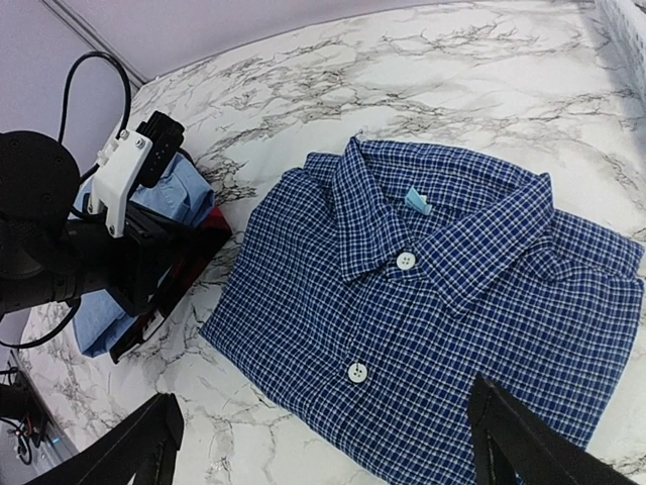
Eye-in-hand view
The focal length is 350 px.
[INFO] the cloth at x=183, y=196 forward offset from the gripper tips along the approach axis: 9.7 in.
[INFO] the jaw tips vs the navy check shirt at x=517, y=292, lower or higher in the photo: Lower.
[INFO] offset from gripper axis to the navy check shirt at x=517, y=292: Right by 4.8 in, down by 0.8 in.
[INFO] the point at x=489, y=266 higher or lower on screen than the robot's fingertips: Higher.
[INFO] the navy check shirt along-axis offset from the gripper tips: 3.5 in.
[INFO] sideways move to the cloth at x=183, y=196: Left by 5.0 in.
